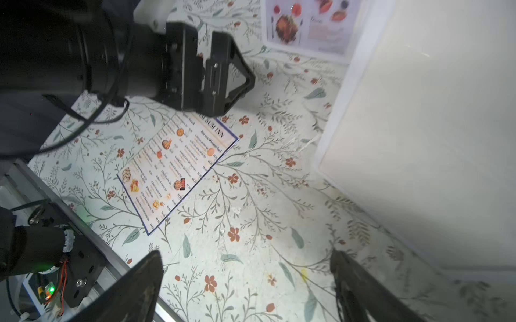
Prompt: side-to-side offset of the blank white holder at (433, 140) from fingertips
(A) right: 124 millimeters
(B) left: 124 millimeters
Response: A

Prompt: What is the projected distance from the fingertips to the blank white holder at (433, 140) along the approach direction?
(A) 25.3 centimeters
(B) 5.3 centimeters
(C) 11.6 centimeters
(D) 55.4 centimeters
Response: B

